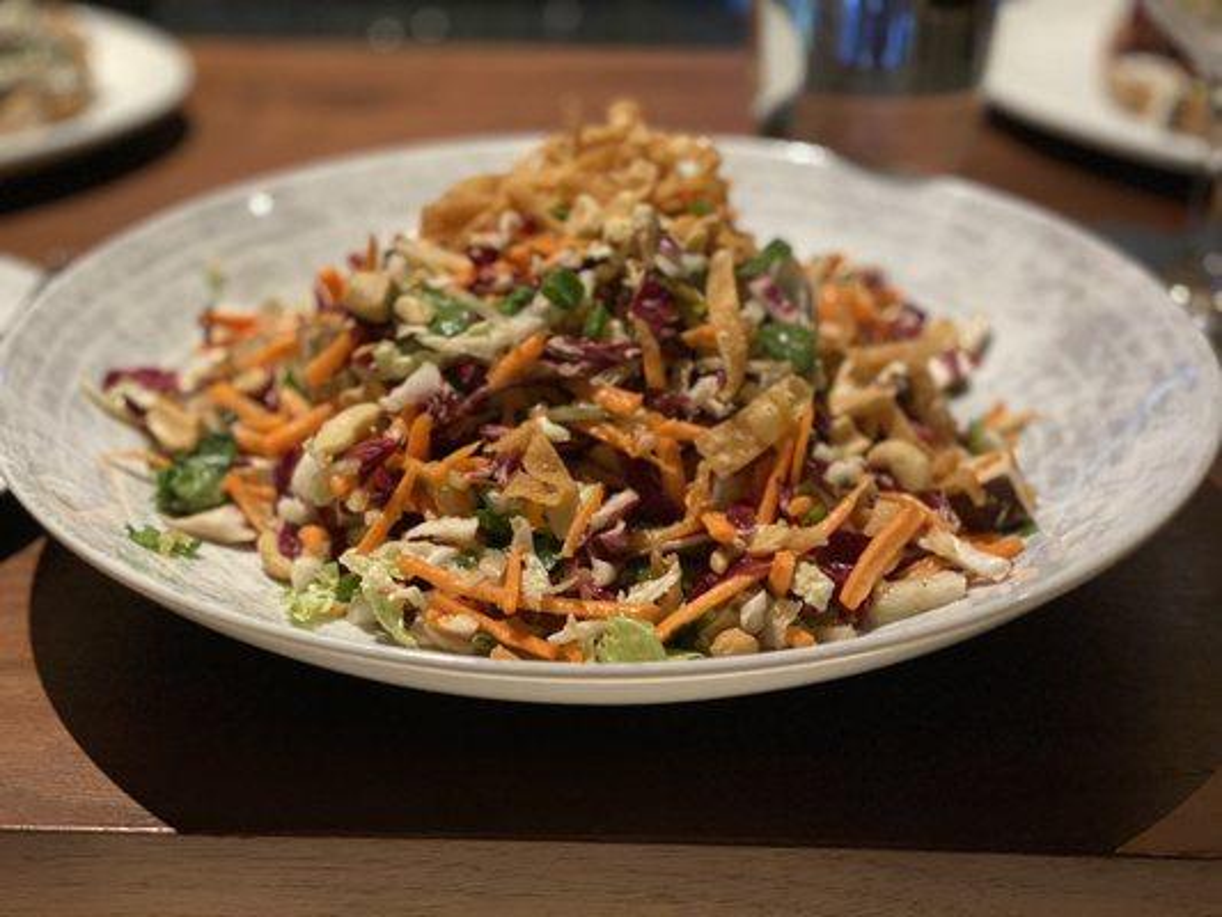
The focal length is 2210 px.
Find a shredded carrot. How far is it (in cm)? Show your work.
Position in the image: (498, 629)
Endpoints: (432, 597), (558, 656)
Size in pixels = sqrt((558 - 432)^2 + (656 - 597)^2) = 139 px
Physical size: about 2.9 cm
Depth = focal length * physical size / size in pixels = 2210 * 2.9 / 139 = 46.1 cm
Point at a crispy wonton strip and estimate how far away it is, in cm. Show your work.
Position in the image: (727, 319)
Endpoints: (718, 251), (737, 393)
Size in pixels = sqrt((737 - 718)^2 + (393 - 251)^2) = 143 px
Physical size: about 3.2 cm
Depth = focal length * physical size / size in pixels = 2210 * 3.2 / 143 = 49.5 cm
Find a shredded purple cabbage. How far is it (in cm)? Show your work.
Position in the image: (143, 379)
Endpoints: (104, 377), (177, 381)
Size in pixels = sqrt((177 - 104)^2 + (381 - 377)^2) = 73 px
Physical size: about 1.8 cm
Depth = focal length * physical size / size in pixels = 2210 * 1.8 / 73 = 54.5 cm
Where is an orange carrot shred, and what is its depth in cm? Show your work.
Position in the image: (705, 604)
Endpoints: (656, 633), (764, 571)
Size in pixels = sqrt((764 - 656)^2 + (633 - 571)^2) = 125 px
Physical size: about 2.6 cm
Depth = focal length * physical size / size in pixels = 2210 * 2.6 / 125 = 46.0 cm
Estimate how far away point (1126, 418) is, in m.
0.516
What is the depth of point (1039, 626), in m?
0.484
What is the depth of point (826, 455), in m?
0.500
